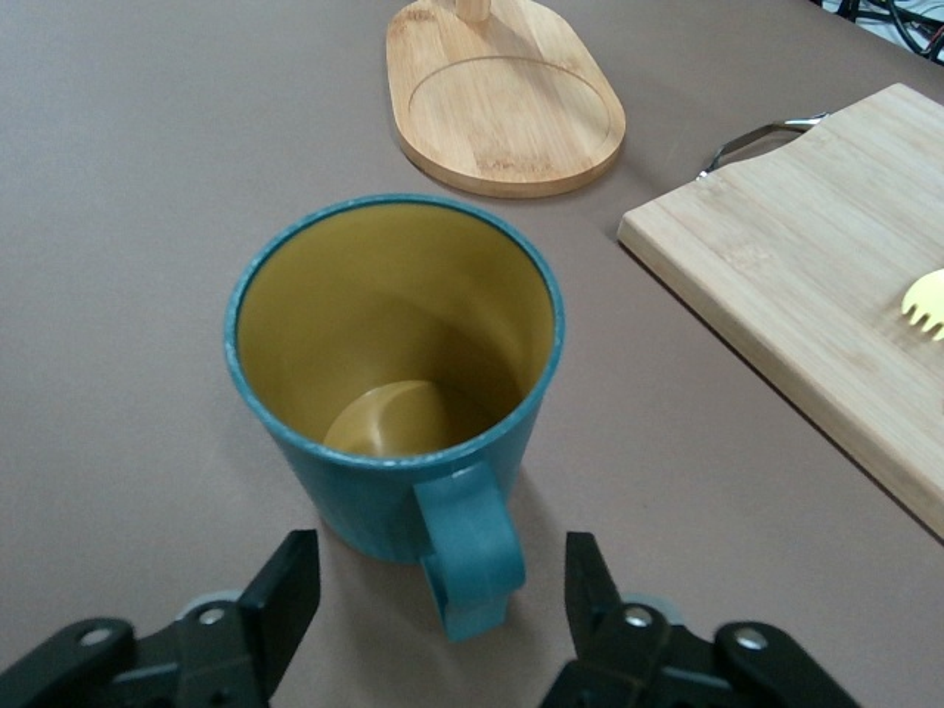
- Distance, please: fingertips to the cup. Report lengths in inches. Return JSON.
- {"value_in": 3.4}
